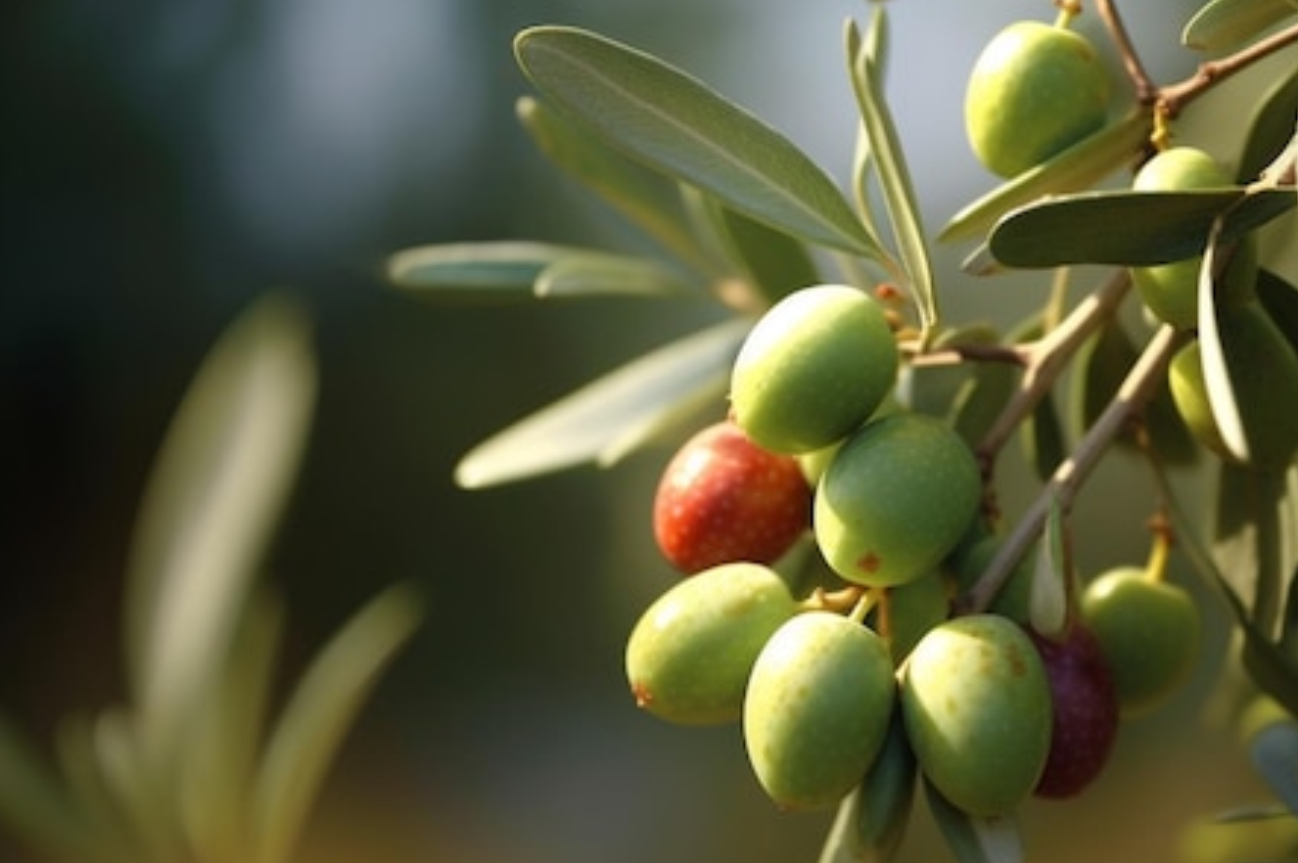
the green olive at x=1035, y=95 or the narrow green leaf at x=215, y=518 nearer to camera
(1) the green olive (2) the narrow green leaf
Answer:
2
For my lab report, what is the width of the green olive at x=1035, y=95 (centimetres)?
Answer:
1.9 cm
How broad is the narrow green leaf at x=215, y=518 (centimetres)?
Answer:
1.6 cm
Can you estimate how long the narrow green leaf at x=215, y=518 is?
(1) 9.3 cm (2) 6.0 cm
Answer:
2
